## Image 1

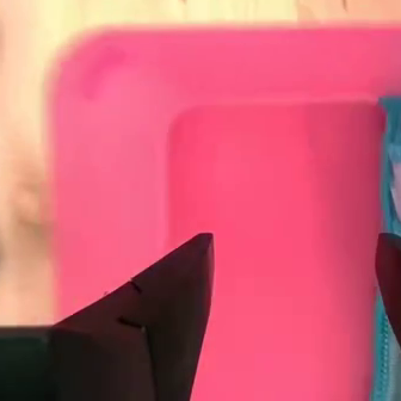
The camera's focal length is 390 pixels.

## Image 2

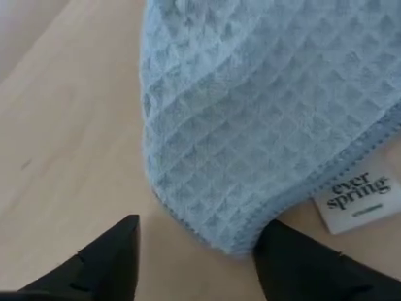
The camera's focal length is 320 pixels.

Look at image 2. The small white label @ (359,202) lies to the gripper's right.
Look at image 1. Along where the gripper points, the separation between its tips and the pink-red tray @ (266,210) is 6.7 cm.
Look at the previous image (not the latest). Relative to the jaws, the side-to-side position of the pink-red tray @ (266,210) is 0.6 cm left.
